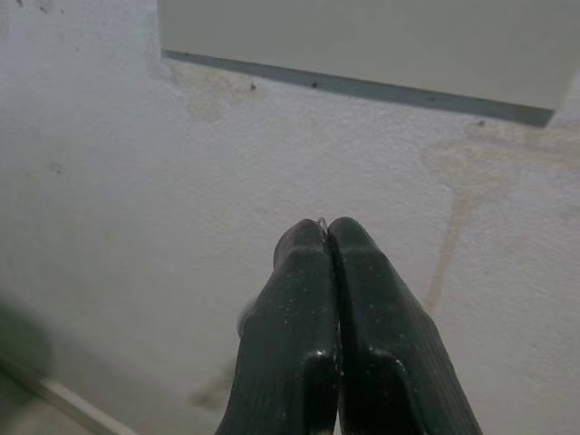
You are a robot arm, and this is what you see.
(1) depth of pixel (412, 253)
(Unit: inches)
Solution: Approximately 10.7 inches
(2) Camera distance of pixel (298, 188) (inches)?
Solution: Approximately 11.6 inches
(3) Depth to pixel (537, 352), please. (Unit: inches)
Solution: Approximately 10.3 inches
